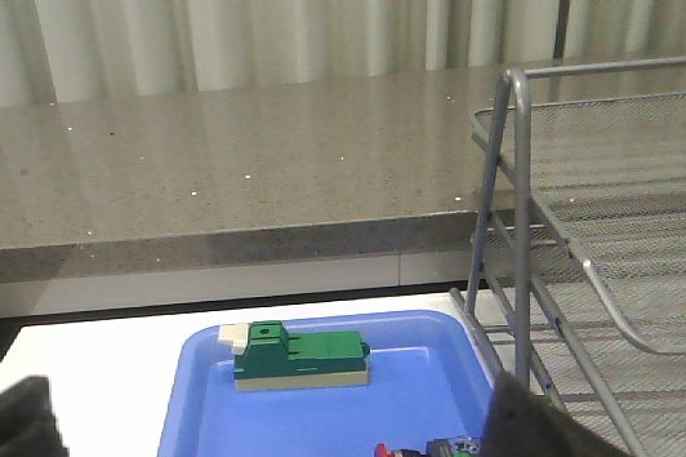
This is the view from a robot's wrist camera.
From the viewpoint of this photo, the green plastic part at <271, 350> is 53.7 cm away.
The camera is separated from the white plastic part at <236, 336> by 54.8 cm.
